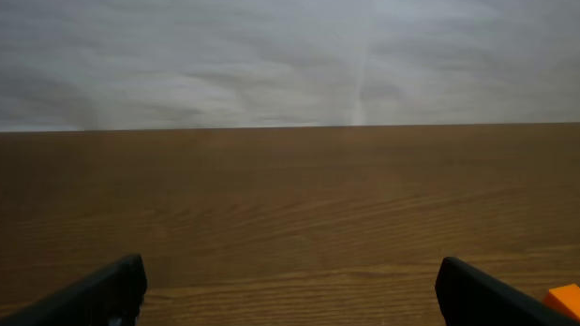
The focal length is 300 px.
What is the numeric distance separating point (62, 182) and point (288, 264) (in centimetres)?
35.7

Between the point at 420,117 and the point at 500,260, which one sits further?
the point at 420,117

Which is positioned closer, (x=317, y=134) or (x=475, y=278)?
(x=475, y=278)

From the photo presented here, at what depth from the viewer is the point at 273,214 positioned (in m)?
0.398

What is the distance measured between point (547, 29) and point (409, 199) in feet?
1.749

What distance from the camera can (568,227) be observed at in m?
0.408

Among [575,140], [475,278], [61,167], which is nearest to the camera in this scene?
[475,278]

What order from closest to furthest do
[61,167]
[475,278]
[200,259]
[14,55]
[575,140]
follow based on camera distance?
1. [475,278]
2. [200,259]
3. [61,167]
4. [14,55]
5. [575,140]

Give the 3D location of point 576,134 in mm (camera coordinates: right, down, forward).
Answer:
(671, -67, 710)

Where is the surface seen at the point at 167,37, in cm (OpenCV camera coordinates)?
(-21.8, -22.2, 53.5)

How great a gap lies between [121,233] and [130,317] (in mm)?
304

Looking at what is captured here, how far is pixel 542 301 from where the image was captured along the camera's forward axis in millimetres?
300

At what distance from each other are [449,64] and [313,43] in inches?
11.85

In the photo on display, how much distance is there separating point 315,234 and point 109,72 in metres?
0.473

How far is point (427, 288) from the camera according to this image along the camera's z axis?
30.7cm

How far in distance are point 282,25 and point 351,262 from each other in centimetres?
43.2

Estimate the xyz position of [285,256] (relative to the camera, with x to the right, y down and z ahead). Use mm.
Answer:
(-5, 104, 337)

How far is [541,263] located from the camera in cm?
34.6

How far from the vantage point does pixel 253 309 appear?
0.278m

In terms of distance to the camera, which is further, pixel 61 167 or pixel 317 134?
pixel 317 134

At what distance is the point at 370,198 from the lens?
443mm

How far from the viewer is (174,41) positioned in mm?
540

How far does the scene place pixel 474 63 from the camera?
0.652 m
